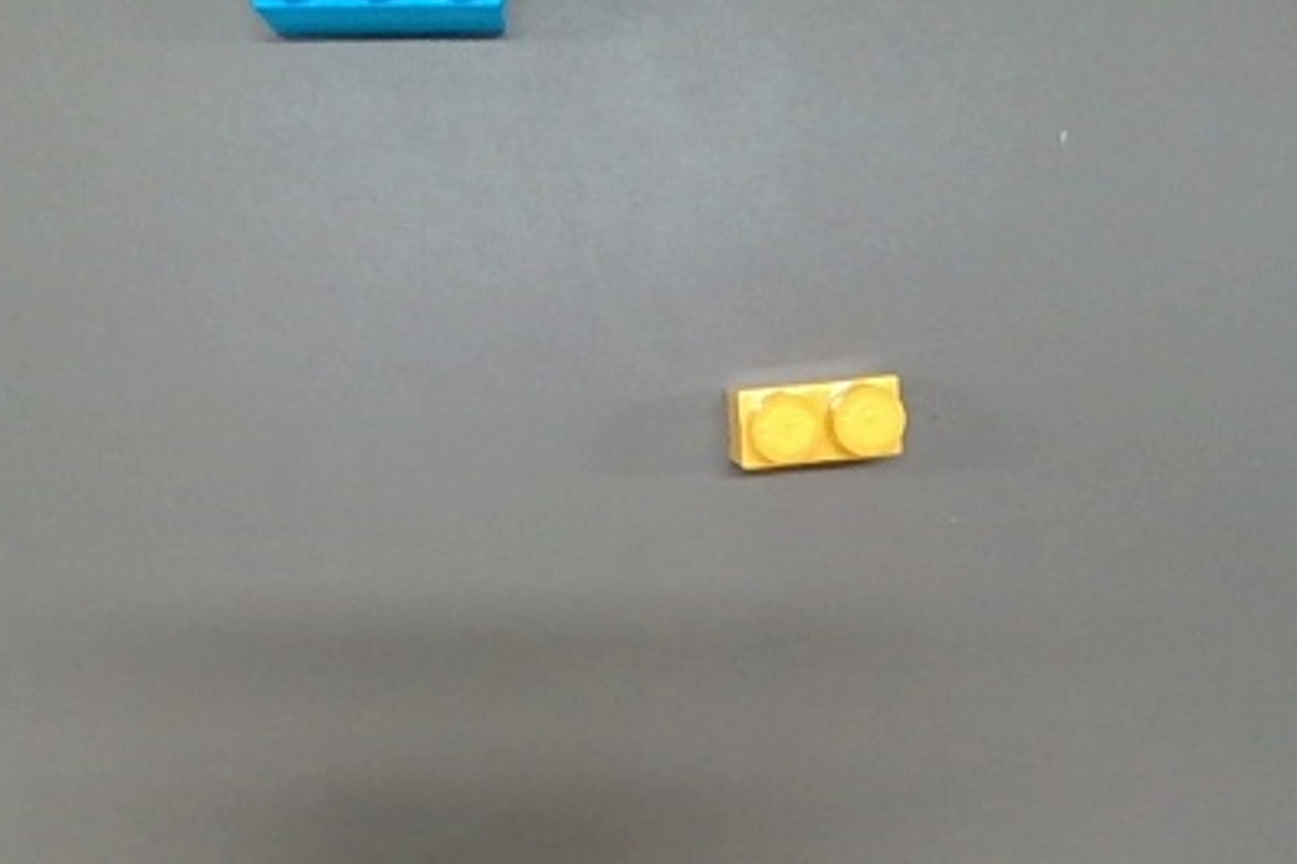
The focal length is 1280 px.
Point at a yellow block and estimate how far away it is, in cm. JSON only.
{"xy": [806, 422], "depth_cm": 48.4}
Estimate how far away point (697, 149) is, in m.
0.509
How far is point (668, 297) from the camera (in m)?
0.521
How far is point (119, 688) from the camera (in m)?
0.562
